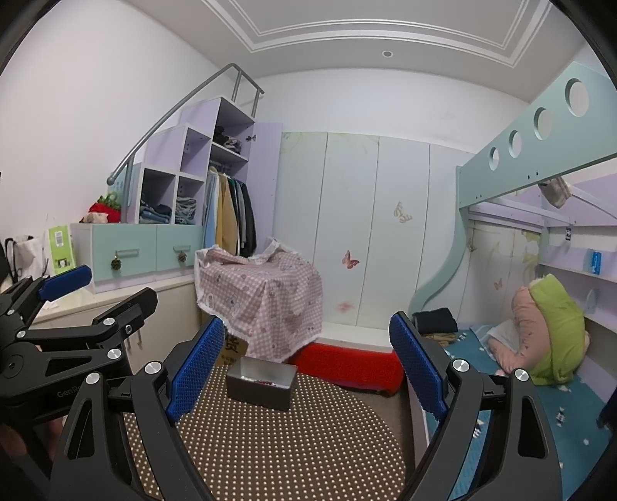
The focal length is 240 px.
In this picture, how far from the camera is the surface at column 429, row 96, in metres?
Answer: 1.451 m.
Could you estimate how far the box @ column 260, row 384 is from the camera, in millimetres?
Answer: 433 mm.
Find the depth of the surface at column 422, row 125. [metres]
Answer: 1.504 m.
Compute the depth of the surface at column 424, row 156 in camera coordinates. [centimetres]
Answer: 151.7 cm.
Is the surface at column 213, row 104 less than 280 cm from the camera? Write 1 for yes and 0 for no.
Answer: 1
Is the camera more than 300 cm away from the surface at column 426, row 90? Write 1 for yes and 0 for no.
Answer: 0
